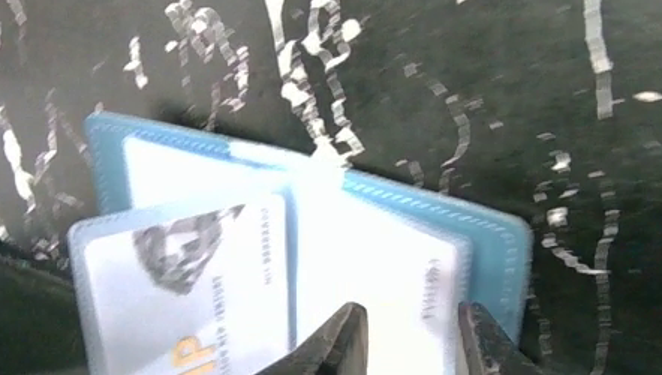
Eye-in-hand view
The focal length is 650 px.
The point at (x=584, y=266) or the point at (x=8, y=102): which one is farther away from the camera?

the point at (x=8, y=102)

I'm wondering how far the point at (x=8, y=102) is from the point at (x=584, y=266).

0.246 m

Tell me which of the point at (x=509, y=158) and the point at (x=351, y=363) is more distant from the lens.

the point at (x=509, y=158)

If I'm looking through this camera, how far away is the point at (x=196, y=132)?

0.224 m

